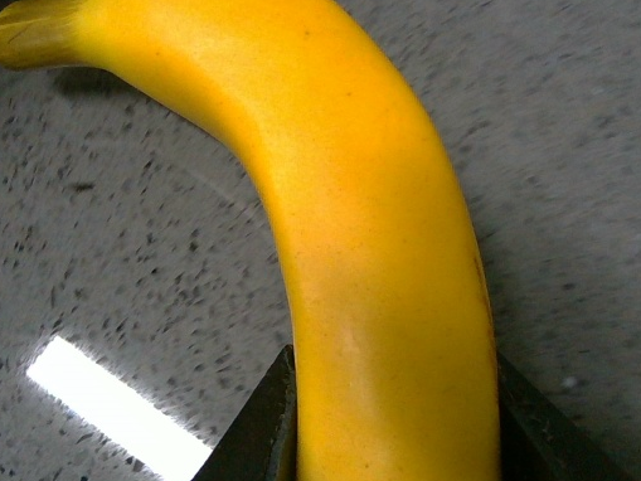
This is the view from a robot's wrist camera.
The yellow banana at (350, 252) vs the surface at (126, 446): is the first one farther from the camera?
nope
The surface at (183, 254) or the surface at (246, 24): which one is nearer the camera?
surface at (246, 24)
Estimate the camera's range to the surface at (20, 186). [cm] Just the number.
12.9
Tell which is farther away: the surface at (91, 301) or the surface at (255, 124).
surface at (91, 301)
